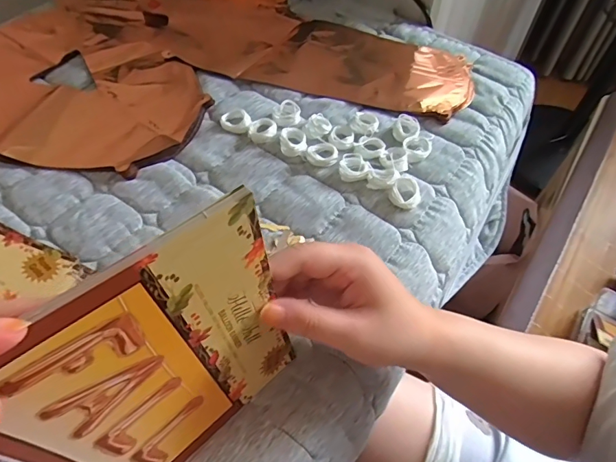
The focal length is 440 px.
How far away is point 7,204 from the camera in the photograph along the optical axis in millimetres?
425

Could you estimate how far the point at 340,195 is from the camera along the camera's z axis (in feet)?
1.404

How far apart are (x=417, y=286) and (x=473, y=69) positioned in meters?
0.300

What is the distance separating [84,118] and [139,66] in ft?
0.320

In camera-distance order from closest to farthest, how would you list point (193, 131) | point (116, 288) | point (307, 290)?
point (116, 288) < point (307, 290) < point (193, 131)

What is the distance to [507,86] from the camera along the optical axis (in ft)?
1.683

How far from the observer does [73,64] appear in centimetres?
51.8

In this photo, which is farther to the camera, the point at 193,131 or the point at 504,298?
the point at 504,298

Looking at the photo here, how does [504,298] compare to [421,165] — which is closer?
[421,165]

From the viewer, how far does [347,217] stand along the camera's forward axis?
1.346 ft

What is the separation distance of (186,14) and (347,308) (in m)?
0.473

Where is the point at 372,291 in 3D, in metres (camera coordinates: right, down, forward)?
(0.040, 0.037, 0.272)

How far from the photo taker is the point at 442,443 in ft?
1.563

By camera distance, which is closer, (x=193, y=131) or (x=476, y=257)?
(x=193, y=131)

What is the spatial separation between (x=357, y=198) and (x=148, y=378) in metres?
0.253

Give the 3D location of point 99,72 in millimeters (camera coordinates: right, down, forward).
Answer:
(-234, -179, 515)

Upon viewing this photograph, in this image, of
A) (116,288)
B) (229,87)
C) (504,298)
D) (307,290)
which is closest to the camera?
(116,288)

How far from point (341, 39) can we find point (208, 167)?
0.262 m

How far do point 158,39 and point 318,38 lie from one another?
7.58 inches

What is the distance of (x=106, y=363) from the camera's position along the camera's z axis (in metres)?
0.205

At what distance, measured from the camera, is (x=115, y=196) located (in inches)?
16.86

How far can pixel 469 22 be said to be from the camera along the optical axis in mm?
786

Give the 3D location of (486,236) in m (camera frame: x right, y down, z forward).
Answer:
(0.282, 0.008, 0.683)
